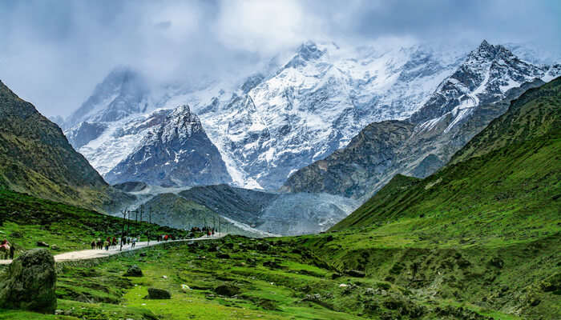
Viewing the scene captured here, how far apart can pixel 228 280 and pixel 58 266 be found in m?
22.0

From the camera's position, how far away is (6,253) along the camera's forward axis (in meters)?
56.7

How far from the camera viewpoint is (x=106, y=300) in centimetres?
3866

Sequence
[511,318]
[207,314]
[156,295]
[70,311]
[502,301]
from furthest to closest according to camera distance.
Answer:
[502,301] > [511,318] > [156,295] > [207,314] > [70,311]

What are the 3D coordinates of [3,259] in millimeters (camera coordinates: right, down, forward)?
(-31949, 11513, 55219)

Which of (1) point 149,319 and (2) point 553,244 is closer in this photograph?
(1) point 149,319

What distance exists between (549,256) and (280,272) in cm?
4141

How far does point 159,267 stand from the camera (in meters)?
74.1

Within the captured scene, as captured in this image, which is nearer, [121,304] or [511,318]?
[121,304]

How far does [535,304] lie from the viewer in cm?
5828

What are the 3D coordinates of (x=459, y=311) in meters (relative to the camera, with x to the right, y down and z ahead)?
(20.14, 17.08, 53.81)

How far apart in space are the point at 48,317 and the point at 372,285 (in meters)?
48.2

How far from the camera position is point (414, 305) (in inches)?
2162

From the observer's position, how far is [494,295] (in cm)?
7025

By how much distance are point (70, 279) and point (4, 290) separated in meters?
19.7

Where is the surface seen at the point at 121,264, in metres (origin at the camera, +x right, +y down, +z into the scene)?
(-24.12, 15.86, 72.56)

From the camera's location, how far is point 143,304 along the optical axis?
1564 inches

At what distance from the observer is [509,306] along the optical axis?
64.1m

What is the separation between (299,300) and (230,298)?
8.12 meters

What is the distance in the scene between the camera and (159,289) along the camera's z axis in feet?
145

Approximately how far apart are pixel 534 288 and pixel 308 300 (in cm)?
3037

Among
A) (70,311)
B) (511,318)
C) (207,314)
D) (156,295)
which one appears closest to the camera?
(70,311)
